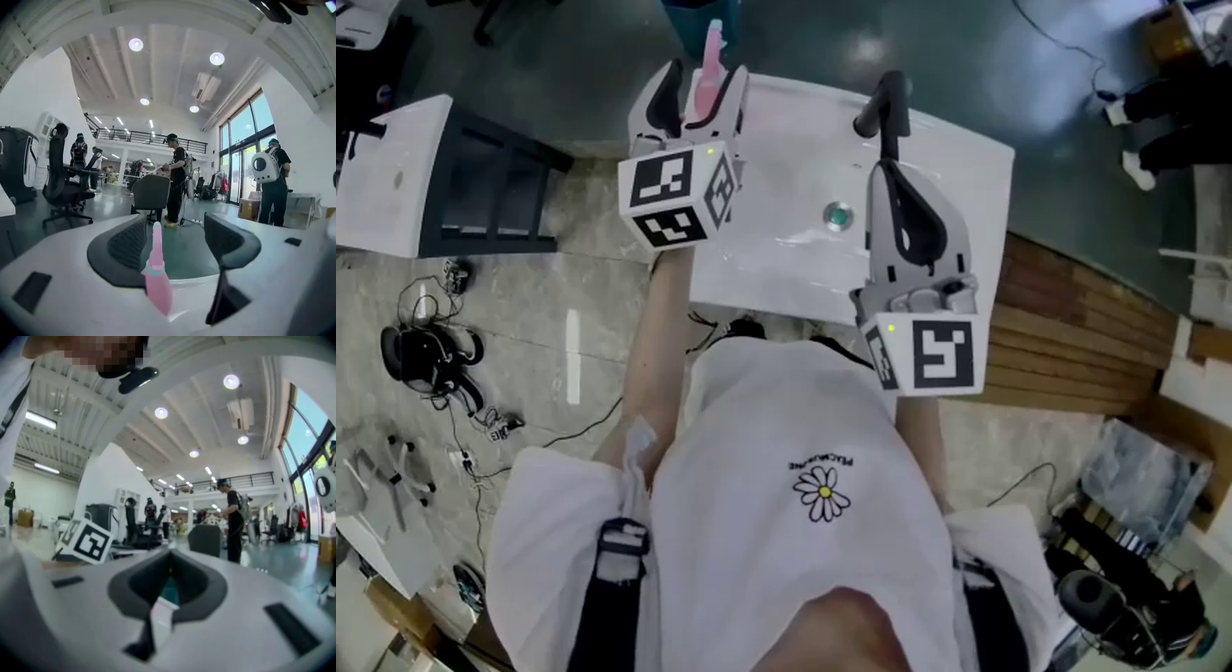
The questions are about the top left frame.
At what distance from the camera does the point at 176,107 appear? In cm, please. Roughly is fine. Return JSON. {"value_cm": 619}
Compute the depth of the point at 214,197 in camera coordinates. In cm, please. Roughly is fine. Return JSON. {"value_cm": 433}
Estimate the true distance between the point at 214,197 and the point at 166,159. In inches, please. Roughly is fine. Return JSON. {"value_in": 156}
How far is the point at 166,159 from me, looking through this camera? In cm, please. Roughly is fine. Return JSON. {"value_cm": 681}
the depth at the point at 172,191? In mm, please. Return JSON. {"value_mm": 1602}
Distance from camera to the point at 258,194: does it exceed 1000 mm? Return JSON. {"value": true}
